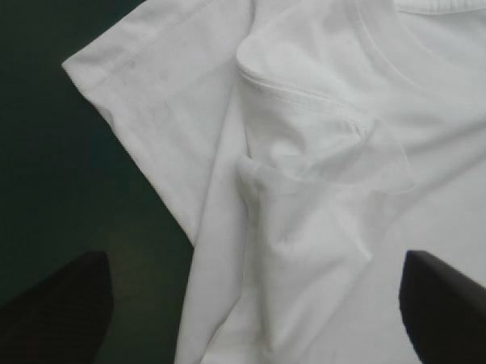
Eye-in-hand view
**Question:** Where's the sleeve at pixel [157, 74] relative to you, gripper frame, all three ways?
**Answer:** 6.2 cm left, then 4.1 cm up, then 15.8 cm forward.

**Question:** Where's the neckline relative to you, gripper frame, all three ways?
**Answer:** 13.2 cm right, then 3.5 cm up, then 13.9 cm forward.

**Question:** The gripper must shift which way to line up with the T-shirt at pixel [384, 177], left or right?
**Answer:** Right.

